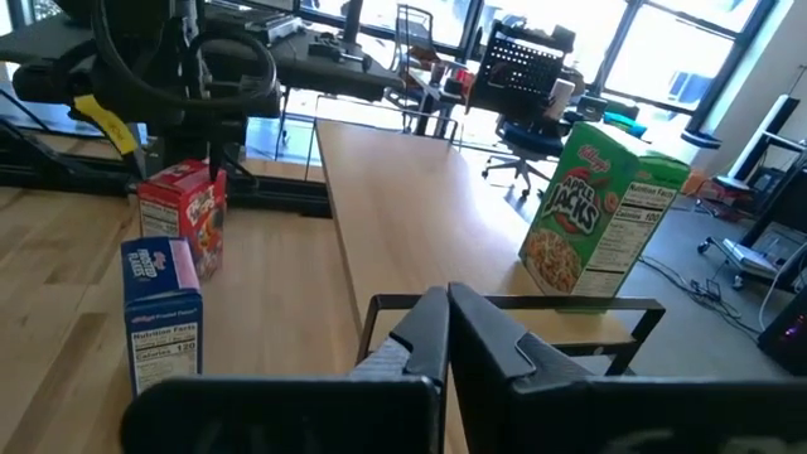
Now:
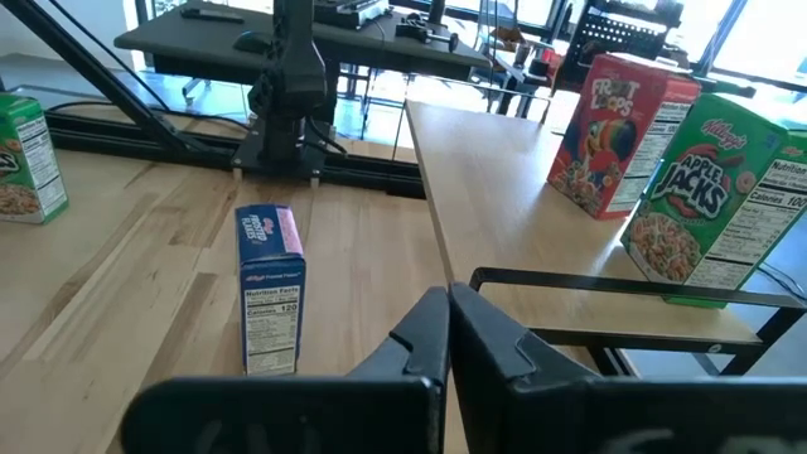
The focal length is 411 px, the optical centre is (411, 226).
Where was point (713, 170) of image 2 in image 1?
[587, 191]
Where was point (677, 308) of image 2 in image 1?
[567, 316]
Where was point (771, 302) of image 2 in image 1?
[640, 305]
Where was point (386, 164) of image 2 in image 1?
[299, 185]
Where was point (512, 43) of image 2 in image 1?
[428, 62]
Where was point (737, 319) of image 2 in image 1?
[615, 322]
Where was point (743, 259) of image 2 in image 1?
[616, 268]
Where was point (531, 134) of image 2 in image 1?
[440, 155]
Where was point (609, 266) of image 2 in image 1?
[509, 280]
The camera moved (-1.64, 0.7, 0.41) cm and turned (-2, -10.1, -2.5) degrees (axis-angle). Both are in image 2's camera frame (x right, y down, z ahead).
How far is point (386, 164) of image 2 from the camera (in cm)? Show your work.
In image 1: (299, 185)
Lens distortion: small
With the camera's turn undone = (299, 185) rotated by (2, 10.1, 2.5) degrees = (376, 169)
Shift in x = 376 - 386 = -10 px
Pixels from centre = 376 - 411 = -35 px
Depth = (focal length · move right - pixels from centre · move ahead) / shift = (411 · (-1.64) - (-35) · 0.41) / (-10) = (-674.04 - (-14.35)) / (-10) = -659.69 / (-10) = 66.0 cm
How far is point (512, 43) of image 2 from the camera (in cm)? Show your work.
In image 1: (428, 62)
Lens distortion: small
With the camera's turn undone = (428, 62) rotated by (2, 10.1, 2.5) degrees = (511, 43)
Shift in x = 511 - 512 = -1 px, too small to triangulate
Depth ≈ 295.1 cm
